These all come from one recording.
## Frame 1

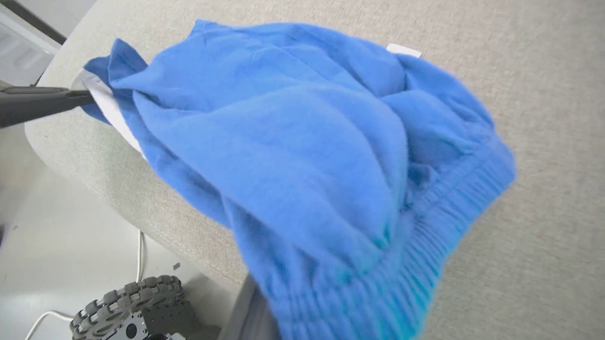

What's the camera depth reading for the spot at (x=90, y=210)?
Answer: around 776 mm
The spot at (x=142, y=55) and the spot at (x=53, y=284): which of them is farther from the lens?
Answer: the spot at (x=53, y=284)
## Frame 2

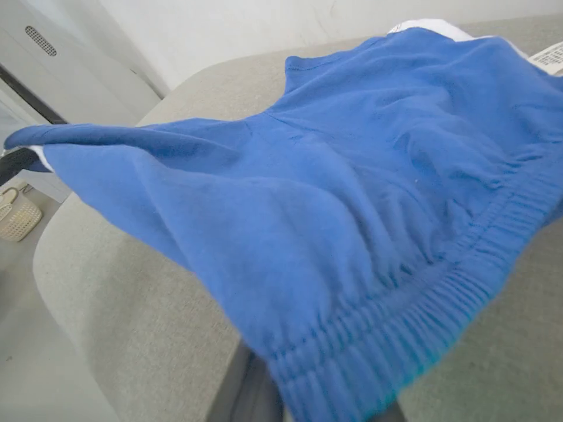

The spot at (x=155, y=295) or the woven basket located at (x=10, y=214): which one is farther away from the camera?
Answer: the woven basket located at (x=10, y=214)
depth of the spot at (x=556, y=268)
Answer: around 119 mm
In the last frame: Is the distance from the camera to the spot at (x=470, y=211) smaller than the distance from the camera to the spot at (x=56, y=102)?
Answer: yes
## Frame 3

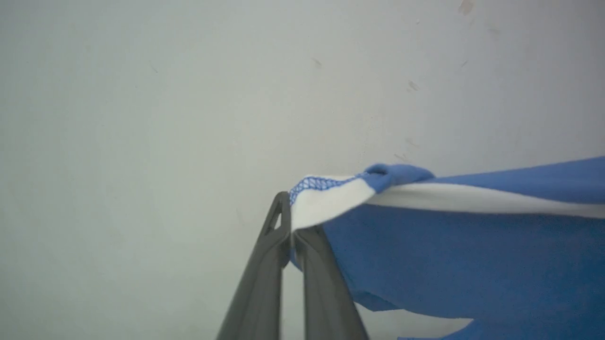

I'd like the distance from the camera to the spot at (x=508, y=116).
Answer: around 296 mm
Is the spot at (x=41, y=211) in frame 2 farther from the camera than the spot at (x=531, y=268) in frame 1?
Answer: yes
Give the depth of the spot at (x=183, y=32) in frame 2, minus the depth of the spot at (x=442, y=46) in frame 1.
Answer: 603 mm
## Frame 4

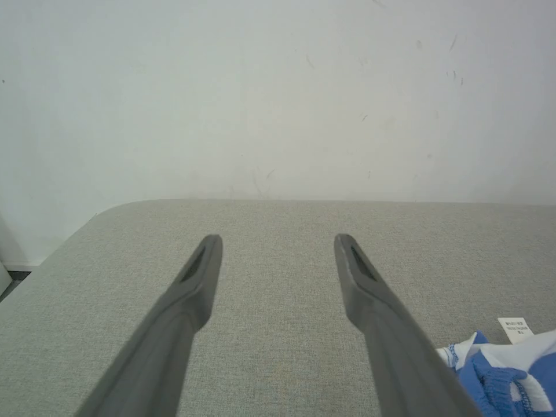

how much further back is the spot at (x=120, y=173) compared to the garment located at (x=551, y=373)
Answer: around 494 mm
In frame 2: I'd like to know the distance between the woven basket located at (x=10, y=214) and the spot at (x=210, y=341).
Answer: around 1953 mm
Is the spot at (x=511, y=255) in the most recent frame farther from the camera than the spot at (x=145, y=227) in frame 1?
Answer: yes
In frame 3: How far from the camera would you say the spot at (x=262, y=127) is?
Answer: around 312 mm
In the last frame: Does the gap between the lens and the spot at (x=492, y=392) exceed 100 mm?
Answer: yes
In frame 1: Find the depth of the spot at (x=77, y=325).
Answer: around 390 mm
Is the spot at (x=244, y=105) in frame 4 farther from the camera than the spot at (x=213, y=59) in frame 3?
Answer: yes
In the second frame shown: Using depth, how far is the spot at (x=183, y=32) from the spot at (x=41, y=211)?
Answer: around 1452 mm
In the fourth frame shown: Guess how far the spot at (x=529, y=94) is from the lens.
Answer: around 527 mm
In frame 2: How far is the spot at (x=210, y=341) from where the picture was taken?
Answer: around 200 mm
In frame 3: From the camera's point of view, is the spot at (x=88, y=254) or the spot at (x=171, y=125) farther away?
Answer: the spot at (x=88, y=254)
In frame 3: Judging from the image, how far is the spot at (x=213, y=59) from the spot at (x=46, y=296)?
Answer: around 641 mm
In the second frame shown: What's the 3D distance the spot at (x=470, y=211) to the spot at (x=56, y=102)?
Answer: around 1149 mm
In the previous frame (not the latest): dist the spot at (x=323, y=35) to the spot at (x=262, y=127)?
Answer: around 151 mm
